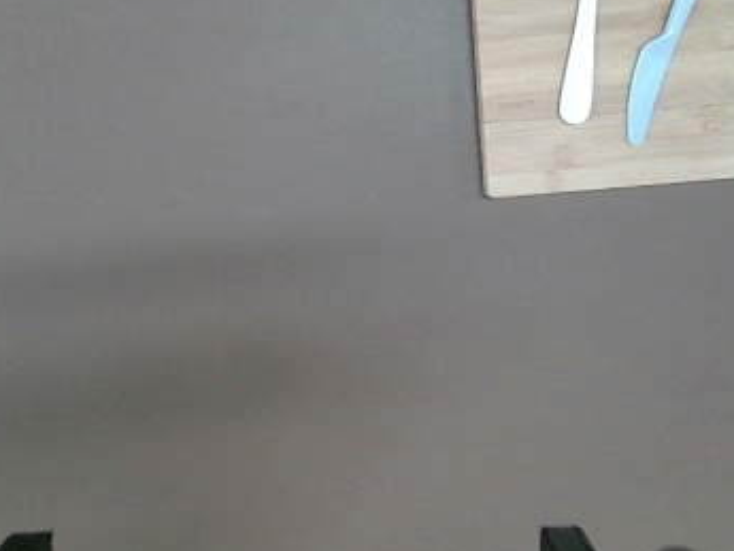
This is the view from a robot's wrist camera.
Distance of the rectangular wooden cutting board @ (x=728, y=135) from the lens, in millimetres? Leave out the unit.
603

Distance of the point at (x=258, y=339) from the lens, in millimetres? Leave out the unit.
632

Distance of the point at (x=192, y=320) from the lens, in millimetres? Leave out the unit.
628

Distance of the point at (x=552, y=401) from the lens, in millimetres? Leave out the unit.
648

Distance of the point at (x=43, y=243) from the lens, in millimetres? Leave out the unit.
614

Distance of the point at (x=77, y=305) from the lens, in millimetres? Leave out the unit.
623

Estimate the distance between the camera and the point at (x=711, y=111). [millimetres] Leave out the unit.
599

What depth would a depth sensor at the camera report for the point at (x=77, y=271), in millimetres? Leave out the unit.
618

